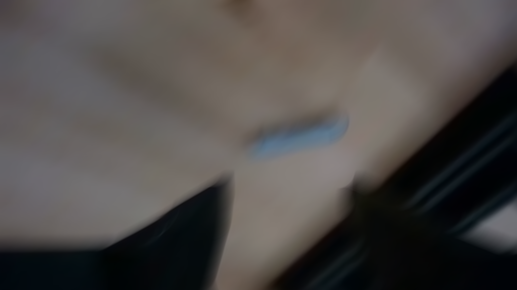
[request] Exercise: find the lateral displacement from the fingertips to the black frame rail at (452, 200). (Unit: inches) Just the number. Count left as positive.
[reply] -4.3
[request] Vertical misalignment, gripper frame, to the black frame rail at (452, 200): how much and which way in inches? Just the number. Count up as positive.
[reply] -1.3
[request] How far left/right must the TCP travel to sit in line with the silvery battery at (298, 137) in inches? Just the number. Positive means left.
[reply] -0.3
